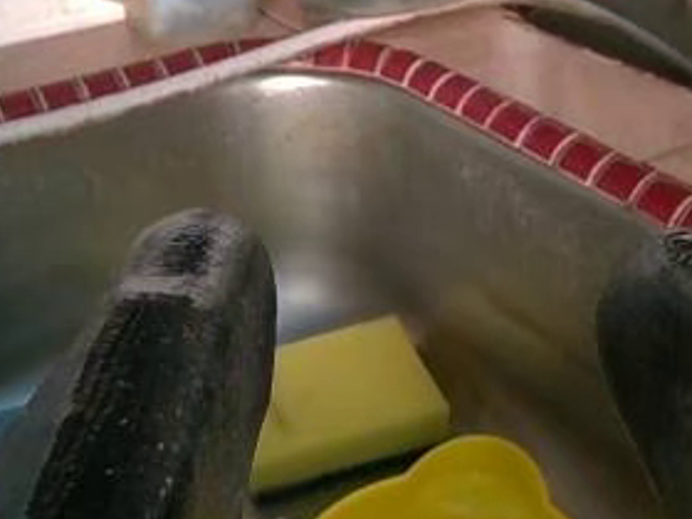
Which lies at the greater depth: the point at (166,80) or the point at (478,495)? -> The point at (166,80).
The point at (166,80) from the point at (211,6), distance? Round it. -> Roughly 0.05 metres.
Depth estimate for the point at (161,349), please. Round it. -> Roughly 0.07 metres.
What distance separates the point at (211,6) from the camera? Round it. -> Roughly 0.48 metres.
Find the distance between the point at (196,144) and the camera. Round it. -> Roughly 0.48 metres.
